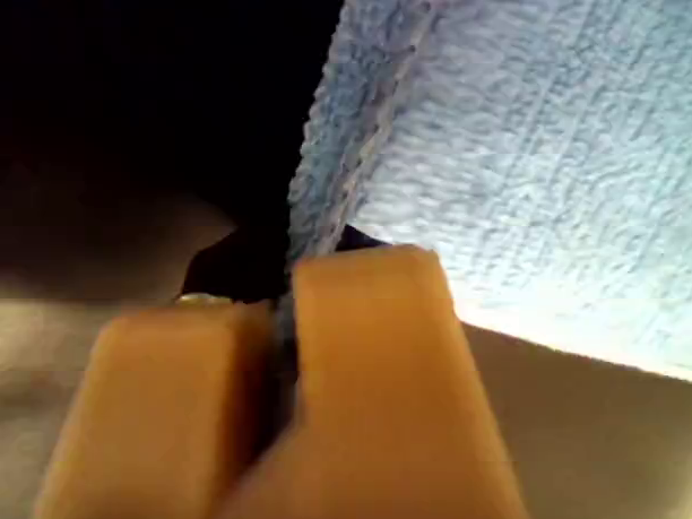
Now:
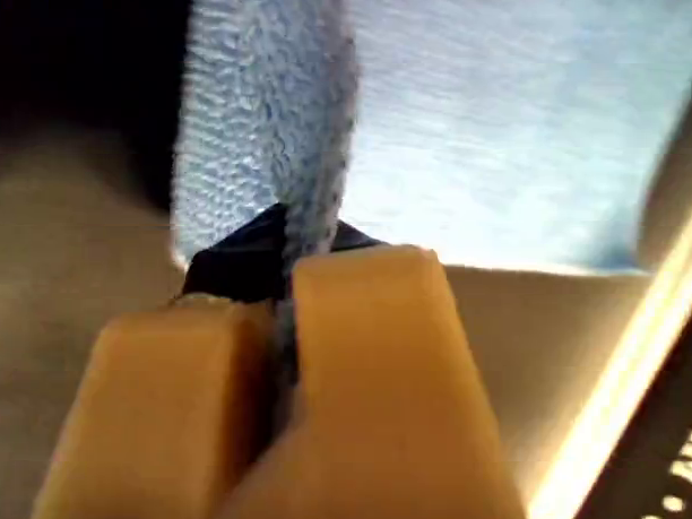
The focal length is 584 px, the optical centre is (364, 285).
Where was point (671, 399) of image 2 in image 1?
out of view
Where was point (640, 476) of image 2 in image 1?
out of view
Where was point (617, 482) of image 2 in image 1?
out of view
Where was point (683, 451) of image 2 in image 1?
out of view
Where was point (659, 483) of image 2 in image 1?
out of view
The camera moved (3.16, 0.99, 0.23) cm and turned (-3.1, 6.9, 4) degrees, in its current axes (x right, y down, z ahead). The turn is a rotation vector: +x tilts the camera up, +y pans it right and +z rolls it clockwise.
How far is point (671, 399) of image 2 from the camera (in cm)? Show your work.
In image 1: out of view, so can't triangulate
Estimated depth: about 45.5 cm
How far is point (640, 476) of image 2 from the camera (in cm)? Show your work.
In image 1: out of view, so can't triangulate
Estimated depth: about 46.9 cm
